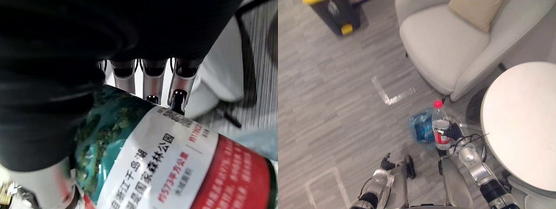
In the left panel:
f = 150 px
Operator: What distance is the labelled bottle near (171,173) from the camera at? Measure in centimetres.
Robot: 6.7 centimetres
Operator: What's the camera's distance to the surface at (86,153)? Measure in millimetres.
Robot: 78 millimetres
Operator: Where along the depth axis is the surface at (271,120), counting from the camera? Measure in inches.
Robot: 20.3 inches
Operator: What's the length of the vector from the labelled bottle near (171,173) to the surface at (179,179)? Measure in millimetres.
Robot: 4 millimetres
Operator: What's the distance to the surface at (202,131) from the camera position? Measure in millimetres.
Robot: 82 millimetres
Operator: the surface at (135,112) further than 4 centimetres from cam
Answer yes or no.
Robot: yes
